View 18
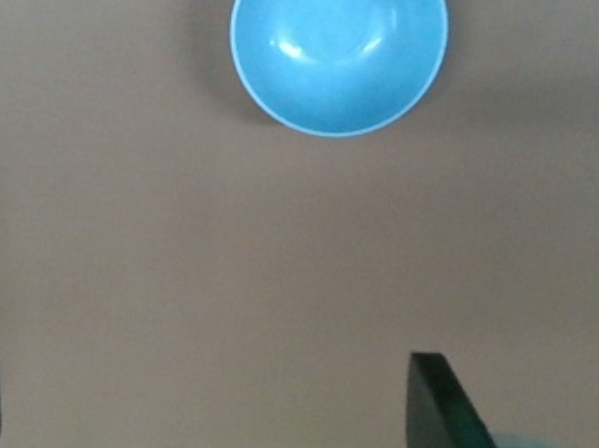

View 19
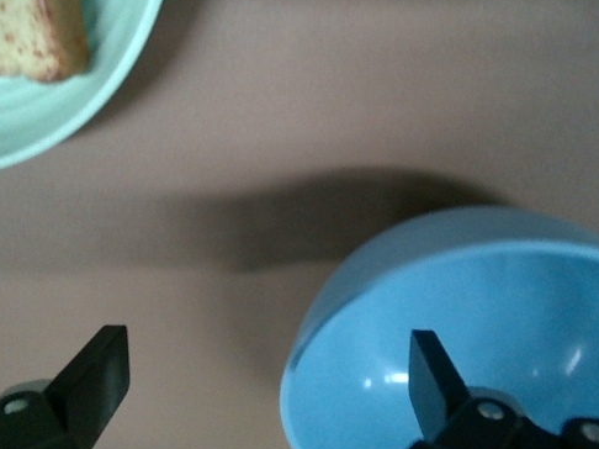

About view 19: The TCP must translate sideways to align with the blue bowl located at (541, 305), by 0.109 metres right.
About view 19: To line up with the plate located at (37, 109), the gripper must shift left.
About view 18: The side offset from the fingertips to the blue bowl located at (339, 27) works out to 0.073 metres right.
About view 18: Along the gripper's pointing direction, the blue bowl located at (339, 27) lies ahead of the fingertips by 0.321 metres.
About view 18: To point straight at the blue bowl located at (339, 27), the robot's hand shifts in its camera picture up.
